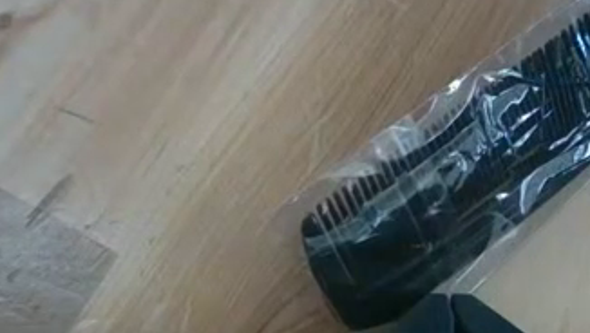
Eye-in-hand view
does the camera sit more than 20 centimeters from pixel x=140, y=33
no
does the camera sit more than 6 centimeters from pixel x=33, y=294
yes
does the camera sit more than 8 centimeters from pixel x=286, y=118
yes
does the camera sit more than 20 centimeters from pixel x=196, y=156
no
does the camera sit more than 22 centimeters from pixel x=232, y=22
no
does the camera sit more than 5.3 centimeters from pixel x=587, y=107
yes
